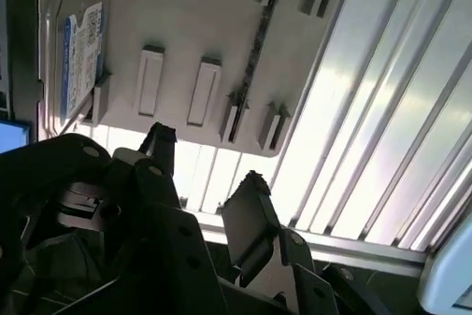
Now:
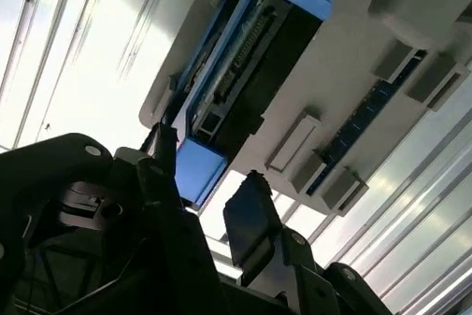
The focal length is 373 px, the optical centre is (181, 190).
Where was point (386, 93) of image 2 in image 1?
[267, 17]
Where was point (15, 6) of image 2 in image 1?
out of view
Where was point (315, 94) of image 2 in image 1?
[206, 40]
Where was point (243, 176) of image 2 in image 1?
hidden
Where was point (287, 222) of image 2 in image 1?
[237, 174]
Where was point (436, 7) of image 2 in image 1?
out of view
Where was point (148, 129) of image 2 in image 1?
[70, 119]
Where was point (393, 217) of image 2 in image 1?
[347, 141]
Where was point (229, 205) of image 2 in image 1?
on the gripper
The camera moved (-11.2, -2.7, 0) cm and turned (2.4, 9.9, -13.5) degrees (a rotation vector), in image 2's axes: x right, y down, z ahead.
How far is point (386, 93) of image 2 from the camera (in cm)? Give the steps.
Same point in image 1: (267, 17)
Lens distortion: small
Without the rotation = (267, 17) rotated by (-2.4, -9.9, 13.5) degrees = (235, 57)
Shift in x = 235 - 386 = -151 px
Pixels from centre = 235 - 181 = 54 px
Depth = (focal length · move right - pixels from centre · move ahead) / shift = (373 · (-11.2) - 54 · 0) / (-151) = (-4177.6 - 0) / (-151) = -4177.6 / (-151) = 27.7 cm
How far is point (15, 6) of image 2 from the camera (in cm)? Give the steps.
Same point in image 1: out of view, so can't triangulate
Depth by eye ≈ 27.3 cm
